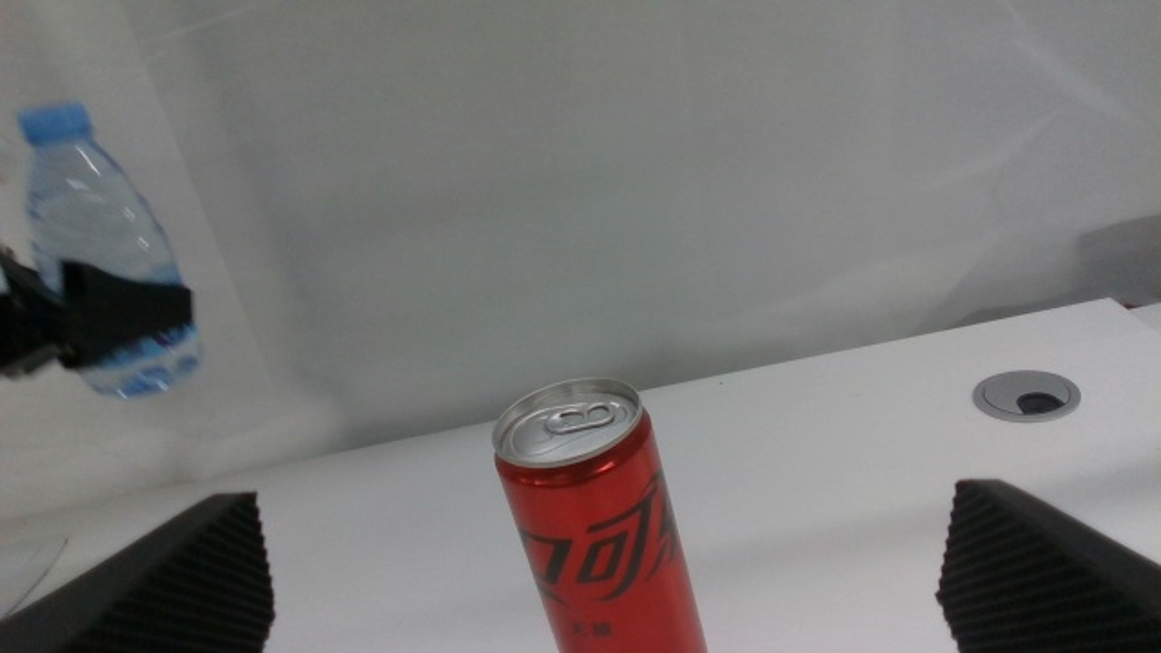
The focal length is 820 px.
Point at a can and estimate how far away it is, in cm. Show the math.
Position in the image: (599, 528)
Opposite edges: (522, 545), (672, 508)
Apparent span = √((672 − 522)² + (545 − 508)²) = 154 px
Actual span ≈ 5.3 cm
Distance from the camera = focal length × actual span / apparent span = 820 × 5.3 / 154 = 28.2 cm
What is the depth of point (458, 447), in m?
0.600
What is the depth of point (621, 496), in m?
0.262
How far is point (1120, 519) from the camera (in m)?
0.378
